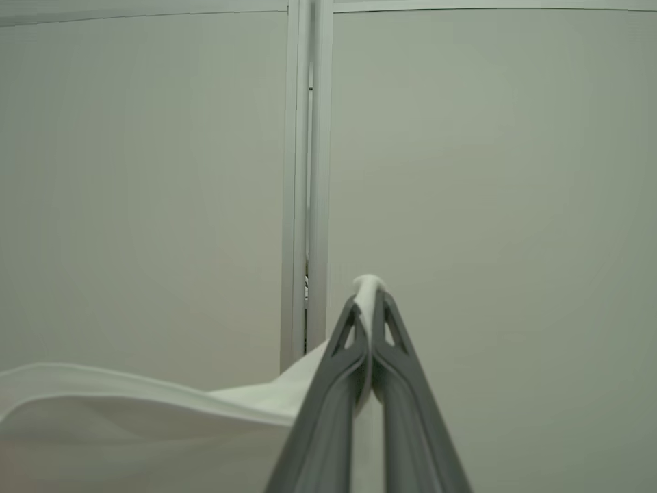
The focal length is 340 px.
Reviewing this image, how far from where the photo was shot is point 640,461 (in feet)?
1.342

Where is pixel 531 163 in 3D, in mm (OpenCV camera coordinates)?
(303, -126, 480)

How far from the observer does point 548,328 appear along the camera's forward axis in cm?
45.4

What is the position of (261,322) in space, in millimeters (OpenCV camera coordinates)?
(-107, 122, 547)

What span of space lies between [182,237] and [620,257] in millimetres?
679

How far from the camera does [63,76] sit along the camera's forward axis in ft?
2.116

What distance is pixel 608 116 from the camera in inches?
18.22

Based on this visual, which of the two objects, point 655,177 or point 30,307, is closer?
point 655,177

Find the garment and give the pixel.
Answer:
(133, 411)

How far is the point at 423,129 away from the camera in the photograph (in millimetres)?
517

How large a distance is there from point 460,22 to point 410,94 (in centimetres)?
13.6

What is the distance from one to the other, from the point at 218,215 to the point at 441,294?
0.376 m

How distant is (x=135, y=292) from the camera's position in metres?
0.588

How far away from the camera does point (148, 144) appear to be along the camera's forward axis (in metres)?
0.605

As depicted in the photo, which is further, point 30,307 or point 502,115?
point 30,307

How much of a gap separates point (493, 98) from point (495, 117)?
0.030m

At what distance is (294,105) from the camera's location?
0.560m

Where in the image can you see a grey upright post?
[320,183]

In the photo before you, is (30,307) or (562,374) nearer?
(562,374)
